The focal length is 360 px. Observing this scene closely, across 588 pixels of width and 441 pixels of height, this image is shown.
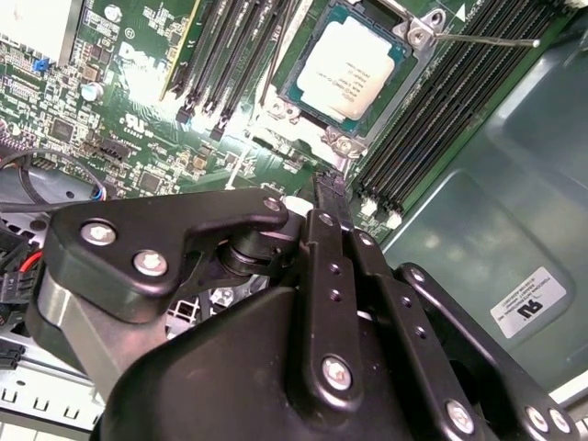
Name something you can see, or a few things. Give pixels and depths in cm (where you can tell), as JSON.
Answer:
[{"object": "thin wire locking lever", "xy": [486, 39]}, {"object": "cpu", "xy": [351, 72], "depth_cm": 19.6}]

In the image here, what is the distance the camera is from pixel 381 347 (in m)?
0.087

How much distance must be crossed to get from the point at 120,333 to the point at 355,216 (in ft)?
0.670

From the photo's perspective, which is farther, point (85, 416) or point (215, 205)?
point (85, 416)

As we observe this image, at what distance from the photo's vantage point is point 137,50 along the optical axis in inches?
7.78

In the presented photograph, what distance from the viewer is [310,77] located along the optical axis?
7.79 inches

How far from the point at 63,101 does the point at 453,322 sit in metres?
0.232

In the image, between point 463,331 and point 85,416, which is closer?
point 463,331

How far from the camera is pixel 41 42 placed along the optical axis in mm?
188

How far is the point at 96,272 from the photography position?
65 millimetres

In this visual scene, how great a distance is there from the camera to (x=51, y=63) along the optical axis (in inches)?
7.74

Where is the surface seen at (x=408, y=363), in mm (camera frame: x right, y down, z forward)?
(24, 30, 76)

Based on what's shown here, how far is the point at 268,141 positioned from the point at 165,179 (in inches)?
2.90

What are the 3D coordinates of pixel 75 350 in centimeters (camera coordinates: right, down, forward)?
(-4.3, 2.6, 7.0)

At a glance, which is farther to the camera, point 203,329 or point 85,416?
point 85,416

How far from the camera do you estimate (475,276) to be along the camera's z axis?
17.9 centimetres

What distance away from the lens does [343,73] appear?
197 mm

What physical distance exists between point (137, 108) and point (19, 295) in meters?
0.117
